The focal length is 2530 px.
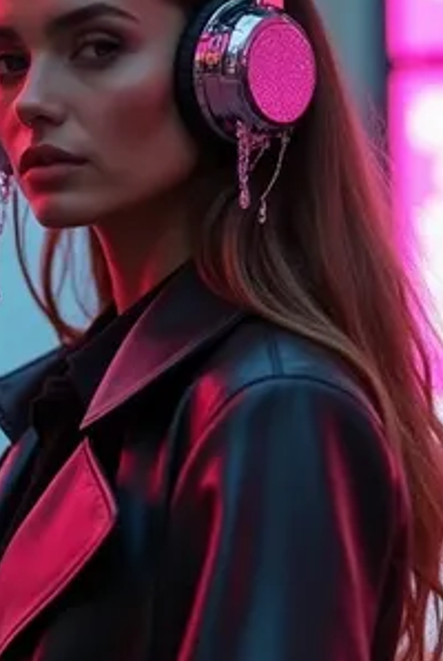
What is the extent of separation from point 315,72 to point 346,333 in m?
0.28

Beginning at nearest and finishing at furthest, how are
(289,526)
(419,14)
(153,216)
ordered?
(289,526)
(153,216)
(419,14)

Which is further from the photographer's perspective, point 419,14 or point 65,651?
point 419,14

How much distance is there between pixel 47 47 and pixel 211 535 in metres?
0.47

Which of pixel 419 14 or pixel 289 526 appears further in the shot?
pixel 419 14

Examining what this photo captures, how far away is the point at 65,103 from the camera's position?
6.87ft

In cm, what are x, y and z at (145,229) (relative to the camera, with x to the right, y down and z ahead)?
(-7, -9, 221)

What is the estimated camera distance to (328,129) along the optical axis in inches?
88.0

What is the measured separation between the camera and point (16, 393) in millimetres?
2401

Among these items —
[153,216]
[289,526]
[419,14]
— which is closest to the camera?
[289,526]

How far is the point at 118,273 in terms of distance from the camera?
226 cm

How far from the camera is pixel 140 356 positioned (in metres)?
2.06

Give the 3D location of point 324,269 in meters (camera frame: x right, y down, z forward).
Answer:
(0.09, -0.05, 2.15)

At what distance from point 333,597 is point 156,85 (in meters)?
0.50

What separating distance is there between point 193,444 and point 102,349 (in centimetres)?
29

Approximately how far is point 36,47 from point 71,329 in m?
0.59

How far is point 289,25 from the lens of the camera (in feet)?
7.13

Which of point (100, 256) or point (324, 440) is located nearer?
point (324, 440)

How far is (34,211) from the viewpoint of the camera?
2.15m

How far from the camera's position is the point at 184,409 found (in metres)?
1.98

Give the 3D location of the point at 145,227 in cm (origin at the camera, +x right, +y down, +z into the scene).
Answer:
(-7, -9, 221)

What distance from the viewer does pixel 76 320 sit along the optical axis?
2.71 metres

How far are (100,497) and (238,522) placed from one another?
0.17 metres
